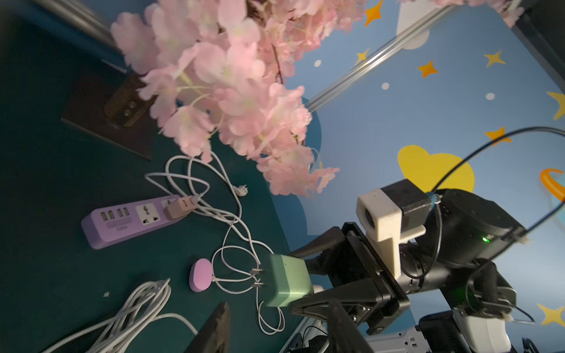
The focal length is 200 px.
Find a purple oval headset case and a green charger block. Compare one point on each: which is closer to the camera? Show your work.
Purple oval headset case: at (200, 275), depth: about 39.2 cm
Green charger block: at (286, 280), depth: about 17.2 cm
Compare the depths: 17.2 < 39.2
Closer: green charger block
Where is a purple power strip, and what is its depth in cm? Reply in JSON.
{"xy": [128, 220], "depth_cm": 31.4}
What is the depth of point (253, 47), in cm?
16.5
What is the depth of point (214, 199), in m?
0.55
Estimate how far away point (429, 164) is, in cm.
67.1
